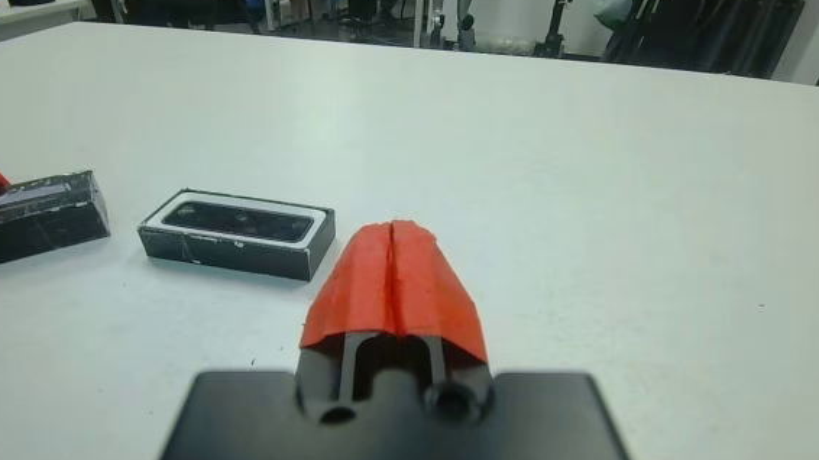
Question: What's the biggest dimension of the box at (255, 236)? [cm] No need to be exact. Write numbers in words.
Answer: eleven centimetres

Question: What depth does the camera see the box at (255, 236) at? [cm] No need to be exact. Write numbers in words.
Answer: twenty-four centimetres

